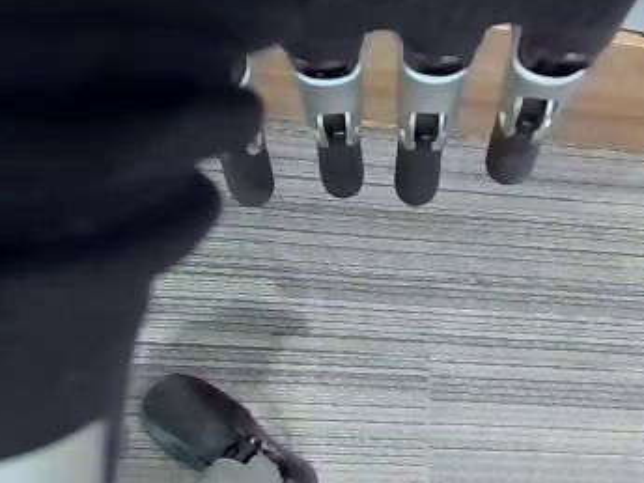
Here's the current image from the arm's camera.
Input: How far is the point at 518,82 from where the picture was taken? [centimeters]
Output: Approximately 14.1 cm
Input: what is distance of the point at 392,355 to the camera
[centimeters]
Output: Approximately 59.7 cm
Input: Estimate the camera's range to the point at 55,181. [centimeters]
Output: Approximately 6.3 cm
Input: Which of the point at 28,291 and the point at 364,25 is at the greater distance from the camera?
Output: The point at 364,25
